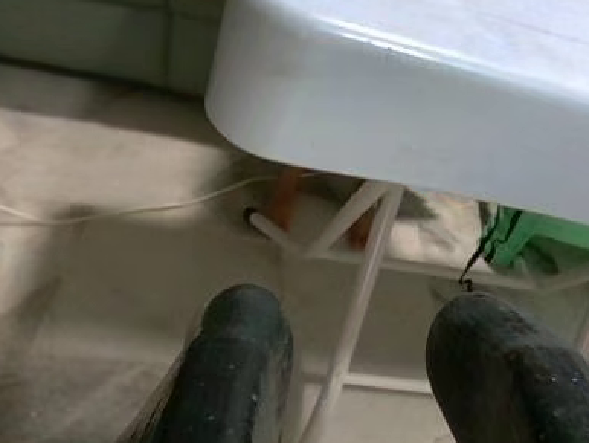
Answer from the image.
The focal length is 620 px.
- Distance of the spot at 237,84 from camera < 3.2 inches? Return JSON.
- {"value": false}
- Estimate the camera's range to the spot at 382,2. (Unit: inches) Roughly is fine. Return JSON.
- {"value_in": 8}
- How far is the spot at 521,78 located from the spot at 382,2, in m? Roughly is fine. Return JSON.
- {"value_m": 0.05}
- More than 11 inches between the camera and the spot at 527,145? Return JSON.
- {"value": false}
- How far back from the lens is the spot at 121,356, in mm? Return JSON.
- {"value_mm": 900}
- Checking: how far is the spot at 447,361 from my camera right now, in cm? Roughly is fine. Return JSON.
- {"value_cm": 9}
